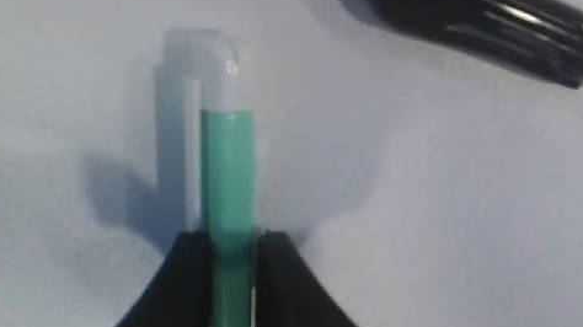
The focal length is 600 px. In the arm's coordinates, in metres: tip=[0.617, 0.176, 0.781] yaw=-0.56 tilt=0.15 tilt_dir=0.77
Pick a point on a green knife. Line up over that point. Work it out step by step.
Green knife: at (228, 213)
Where the gripper would land: (233, 278)
Gap right in the picture ≈ -0.001 m
Gap up in the picture ≈ 0.013 m
Picture right, in the arm's axes = (cos(yaw), sin(yaw)) = (cos(-0.56), sin(-0.56)) = (0.847, -0.531)
Picture up, in the arm's axes = (-sin(yaw), cos(yaw)) = (0.531, 0.847)
Move = gap right · picture right + gap up · picture up = -0.001 · (0.847, -0.531) + 0.013 · (0.531, 0.847) = (0.006, 0.012) m
Goal = tip + move = (0.617, 0.176) + (0.006, 0.012) = (0.623, 0.188) m
Length of the move = √(0.006² + 0.012²) = 0.013 m
Lined up before the move (within 0.02 m)? 0.013 < 0.02, so yes
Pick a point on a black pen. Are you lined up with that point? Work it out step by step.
Black pen: at (479, 21)
Where the gripper would land: (233, 278)
Gap right in the picture ≈ 0.044 m
Gap up in the picture ≈ 0.050 m
Picture right, in the arm's axes = (cos(yaw), sin(yaw)) = (cos(-0.56), sin(-0.56)) = (0.847, -0.531)
Picture up, in the arm's axes = (-sin(yaw), cos(yaw)) = (0.531, 0.847)
Move = gap right · picture right + gap up · picture up = 0.044 · (0.847, -0.531) + 0.050 · (0.531, 0.847) = (0.064, 0.019) m
Goal = tip + move = (0.617, 0.176) + (0.064, 0.019) = (0.681, 0.195) m
Length of the move = √(0.064² + 0.019²) = 0.067 m
Lined up (within 0.02 m)? 0.067 ≥ 0.02, so no
